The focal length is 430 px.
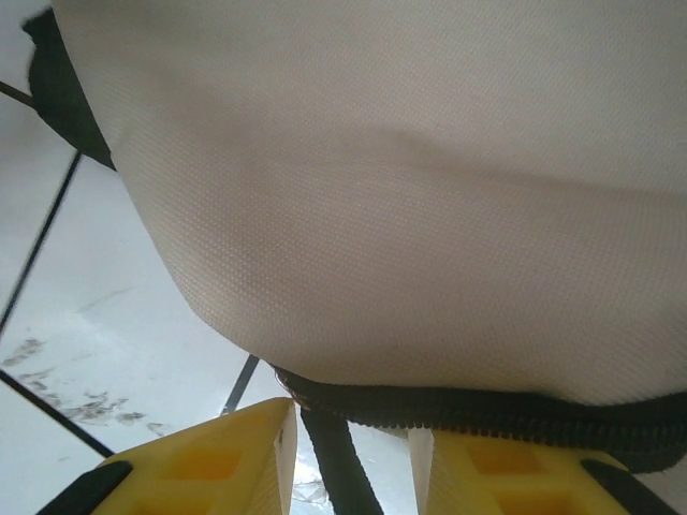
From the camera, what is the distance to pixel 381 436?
129 mm

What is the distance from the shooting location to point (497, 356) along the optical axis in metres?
0.07

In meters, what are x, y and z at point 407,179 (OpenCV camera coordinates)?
(0.013, -0.017, 0.085)

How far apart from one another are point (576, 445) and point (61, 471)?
0.17 meters

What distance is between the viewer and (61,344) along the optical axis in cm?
15.8

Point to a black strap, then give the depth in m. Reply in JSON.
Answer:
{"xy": [333, 460], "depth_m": 0.085}

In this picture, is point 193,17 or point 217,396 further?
point 217,396

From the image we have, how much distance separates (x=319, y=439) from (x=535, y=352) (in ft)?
0.15

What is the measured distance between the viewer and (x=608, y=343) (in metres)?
0.07

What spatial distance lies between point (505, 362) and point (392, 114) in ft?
0.19

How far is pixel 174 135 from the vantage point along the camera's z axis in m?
0.09

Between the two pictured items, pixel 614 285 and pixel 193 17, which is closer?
pixel 614 285

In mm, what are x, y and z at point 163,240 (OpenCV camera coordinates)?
(-36, -4, 84)

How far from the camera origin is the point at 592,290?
71 millimetres

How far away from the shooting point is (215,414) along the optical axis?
5.57 inches

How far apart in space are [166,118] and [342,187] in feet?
0.14

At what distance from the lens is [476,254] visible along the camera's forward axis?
2.95 inches

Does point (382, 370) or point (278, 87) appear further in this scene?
point (278, 87)
